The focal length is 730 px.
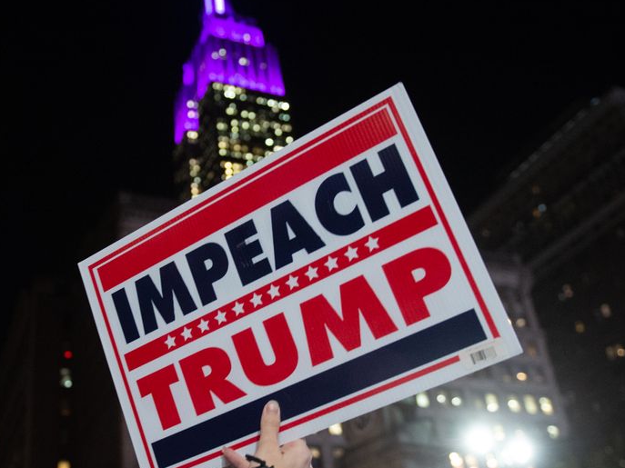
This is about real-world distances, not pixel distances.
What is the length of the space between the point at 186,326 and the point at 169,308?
13 centimetres

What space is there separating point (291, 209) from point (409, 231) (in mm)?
548

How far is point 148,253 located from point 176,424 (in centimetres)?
84

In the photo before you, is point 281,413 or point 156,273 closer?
point 281,413

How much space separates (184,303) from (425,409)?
77.7 metres

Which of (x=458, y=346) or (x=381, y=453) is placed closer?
(x=458, y=346)

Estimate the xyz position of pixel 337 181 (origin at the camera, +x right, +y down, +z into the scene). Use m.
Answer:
(0.11, -0.23, 3.34)

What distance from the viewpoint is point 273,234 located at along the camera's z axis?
11.0 feet

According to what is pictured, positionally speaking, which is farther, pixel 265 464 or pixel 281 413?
pixel 281 413

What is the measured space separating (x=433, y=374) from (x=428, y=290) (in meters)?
0.36

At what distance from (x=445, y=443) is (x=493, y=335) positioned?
2202 cm

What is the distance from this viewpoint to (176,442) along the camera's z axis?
10.4 feet

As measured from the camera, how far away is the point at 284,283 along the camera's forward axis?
324cm

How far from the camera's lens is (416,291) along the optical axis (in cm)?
306

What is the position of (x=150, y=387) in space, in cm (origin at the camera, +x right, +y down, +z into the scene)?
(-76, 72, 334)

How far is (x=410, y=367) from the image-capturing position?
2929 mm

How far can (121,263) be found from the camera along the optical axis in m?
3.55

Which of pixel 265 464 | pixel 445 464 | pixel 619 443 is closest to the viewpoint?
pixel 265 464

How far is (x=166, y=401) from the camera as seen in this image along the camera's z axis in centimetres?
328

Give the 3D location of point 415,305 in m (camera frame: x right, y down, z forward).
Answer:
(0.41, 0.30, 3.04)

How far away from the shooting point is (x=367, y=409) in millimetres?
2877

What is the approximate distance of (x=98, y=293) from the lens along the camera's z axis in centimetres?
357

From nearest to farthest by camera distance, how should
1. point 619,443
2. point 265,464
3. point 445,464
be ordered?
point 265,464 → point 445,464 → point 619,443
